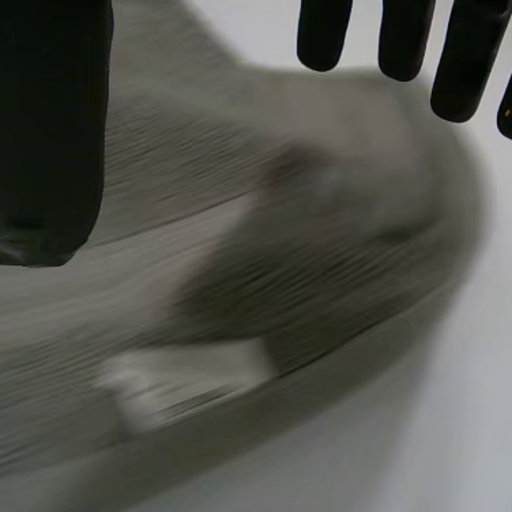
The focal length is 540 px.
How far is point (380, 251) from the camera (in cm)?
26.6
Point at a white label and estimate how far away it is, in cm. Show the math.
Position in the image: (180, 381)
Edges: (115, 399), (268, 346)
Span in pixels = sqrt((268 - 115)^2 + (399 - 346)^2) = 162 px
Real span ≈ 5.8 cm
Depth = focal length * real span / span in pixels = 540 * 5.8 / 162 = 19.3 cm
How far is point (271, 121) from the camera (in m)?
0.318
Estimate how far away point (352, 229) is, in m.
0.271
